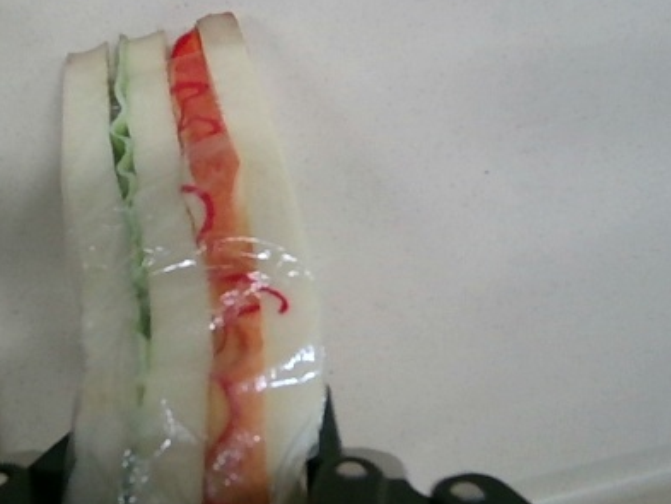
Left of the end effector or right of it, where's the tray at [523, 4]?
right
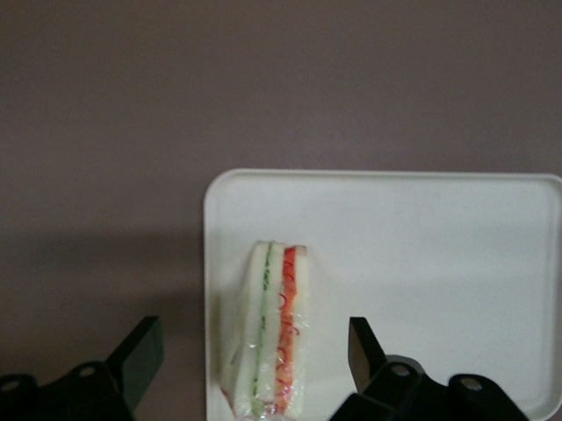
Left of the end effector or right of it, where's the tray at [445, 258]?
right
